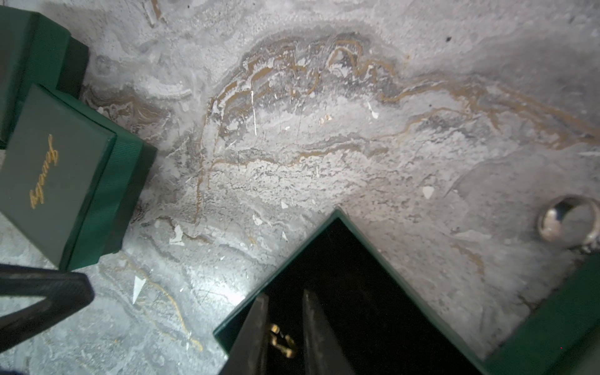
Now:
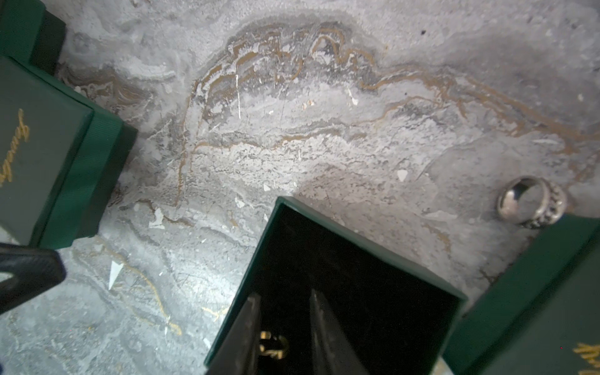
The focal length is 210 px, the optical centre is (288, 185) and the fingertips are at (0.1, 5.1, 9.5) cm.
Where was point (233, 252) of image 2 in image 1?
[252, 270]
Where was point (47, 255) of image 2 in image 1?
[77, 279]
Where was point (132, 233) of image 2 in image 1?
[153, 249]
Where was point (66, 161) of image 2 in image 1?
[92, 183]
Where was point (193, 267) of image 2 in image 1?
[212, 284]
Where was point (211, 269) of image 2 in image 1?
[230, 287]
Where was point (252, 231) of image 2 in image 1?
[270, 249]
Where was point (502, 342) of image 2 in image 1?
out of view
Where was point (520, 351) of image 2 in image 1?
out of view
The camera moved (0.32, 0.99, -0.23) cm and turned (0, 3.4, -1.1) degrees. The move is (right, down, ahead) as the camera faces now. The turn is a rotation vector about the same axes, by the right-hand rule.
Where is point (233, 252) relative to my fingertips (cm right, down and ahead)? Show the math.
Match in image 1: (252, 270)
Lens distortion: small
With the camera's turn undone = (252, 270) rotated by (0, -3.4, 1.1) degrees = (237, 270)
Parallax in y = 270 − 252 = 18 px
Pixels from centre = 270 − 185 = 85 px
Depth = (focal length × move down − pixels from centre × move ahead) / parallax = (210 × 0.99 − 85 × (-0.23)) / 18 = (207.9 − (-19.55)) / 18 = 227.45 / 18 = 12.6 cm
Right of the camera ≈ -3.3 cm
Down from the camera ≈ 3.8 cm
From the fingertips = (right, down, depth) − fingertips = (-3.3, 3.8, 12.6) − (0.1, 5.1, 9.5) = (-3.4, -1.3, 3.1) cm
Between the fingers? no
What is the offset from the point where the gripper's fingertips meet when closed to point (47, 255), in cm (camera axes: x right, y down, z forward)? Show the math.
Match in image 1: (77, 279)
Lens distortion: small, but non-square pixels can throw off triangulation
Estimated depth ≈ 9.0 cm
Right of the camera ≈ -10.3 cm
Down from the camera ≈ 2.8 cm
From the fingertips = (right, down, depth) − fingertips = (-10.3, 2.8, 9.0) − (0.1, 5.1, 9.5) = (-10.4, -2.3, -0.5) cm
Between the fingers? no
